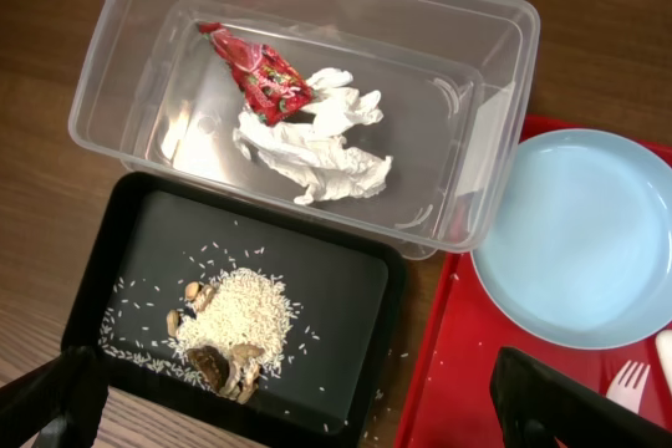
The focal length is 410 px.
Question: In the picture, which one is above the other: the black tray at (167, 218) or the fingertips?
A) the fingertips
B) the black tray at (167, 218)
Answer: B

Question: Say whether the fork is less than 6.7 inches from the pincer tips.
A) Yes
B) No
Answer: B

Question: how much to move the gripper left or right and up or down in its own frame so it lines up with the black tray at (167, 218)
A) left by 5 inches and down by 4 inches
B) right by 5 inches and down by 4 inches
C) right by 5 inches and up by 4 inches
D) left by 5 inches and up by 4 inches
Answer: A

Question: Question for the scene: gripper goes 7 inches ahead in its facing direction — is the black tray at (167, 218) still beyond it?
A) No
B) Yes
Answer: B

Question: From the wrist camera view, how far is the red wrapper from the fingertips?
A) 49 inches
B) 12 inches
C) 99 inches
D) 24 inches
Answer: B

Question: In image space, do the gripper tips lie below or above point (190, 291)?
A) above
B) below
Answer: B

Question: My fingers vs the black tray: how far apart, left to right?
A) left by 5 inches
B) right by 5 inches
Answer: A

